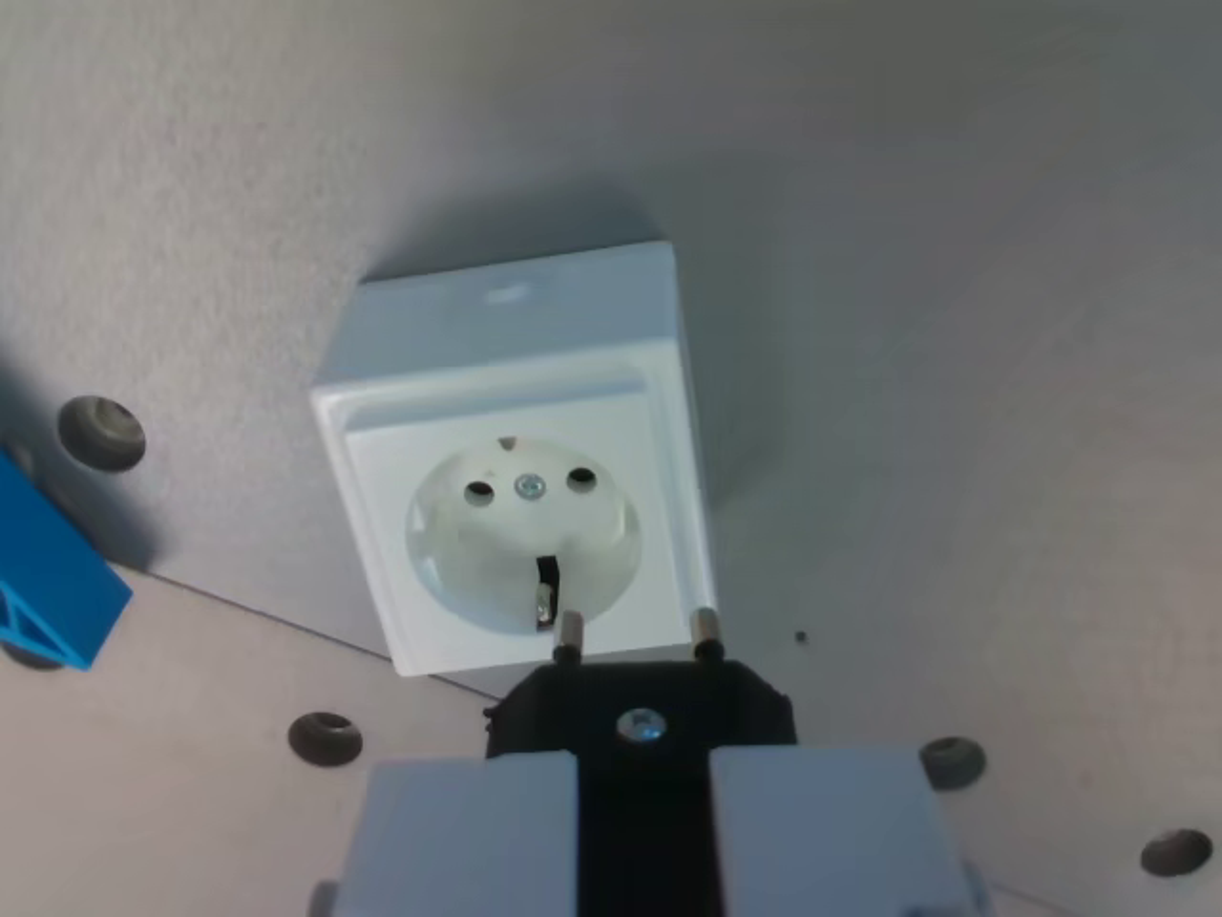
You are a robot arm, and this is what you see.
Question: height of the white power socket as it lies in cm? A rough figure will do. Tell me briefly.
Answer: The white power socket stands 5 cm high.

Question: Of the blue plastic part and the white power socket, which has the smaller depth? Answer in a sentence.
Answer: Between the blue plastic part and the white power socket, the one more in the foreground is the white power socket.

